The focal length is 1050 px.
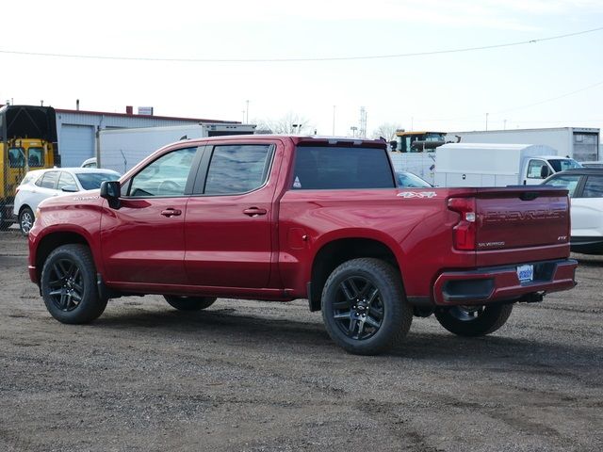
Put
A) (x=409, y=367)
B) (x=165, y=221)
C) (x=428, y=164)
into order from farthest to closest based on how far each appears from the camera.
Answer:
(x=428, y=164) → (x=165, y=221) → (x=409, y=367)

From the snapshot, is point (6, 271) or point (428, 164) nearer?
point (6, 271)

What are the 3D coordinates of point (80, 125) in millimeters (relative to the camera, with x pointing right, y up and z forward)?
(-12155, 5520, 57969)

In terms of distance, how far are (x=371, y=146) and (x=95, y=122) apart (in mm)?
50259

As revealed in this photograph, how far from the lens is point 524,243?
29.1 ft

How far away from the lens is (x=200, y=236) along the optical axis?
9.78m

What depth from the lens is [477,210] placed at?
834 centimetres

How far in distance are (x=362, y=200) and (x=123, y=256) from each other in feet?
9.06

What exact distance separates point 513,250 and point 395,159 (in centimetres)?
3166

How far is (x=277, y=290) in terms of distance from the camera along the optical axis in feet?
31.0

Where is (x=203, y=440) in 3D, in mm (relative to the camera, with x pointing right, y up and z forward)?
(-574, -1249, 6141)

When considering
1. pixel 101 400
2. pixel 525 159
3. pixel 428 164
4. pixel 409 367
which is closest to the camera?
pixel 101 400

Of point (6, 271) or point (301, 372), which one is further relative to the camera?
point (6, 271)

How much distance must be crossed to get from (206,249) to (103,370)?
1890mm

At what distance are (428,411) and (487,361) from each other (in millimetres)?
2063

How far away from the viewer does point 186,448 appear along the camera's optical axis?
596cm

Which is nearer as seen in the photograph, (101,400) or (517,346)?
(101,400)

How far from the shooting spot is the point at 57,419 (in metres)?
6.64

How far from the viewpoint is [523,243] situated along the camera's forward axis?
888 cm

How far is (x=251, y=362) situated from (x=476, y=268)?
1986 mm

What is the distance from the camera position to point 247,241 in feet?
31.1

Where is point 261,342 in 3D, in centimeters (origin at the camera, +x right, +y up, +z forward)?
(-37, -108, 976)

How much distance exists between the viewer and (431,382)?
782 cm
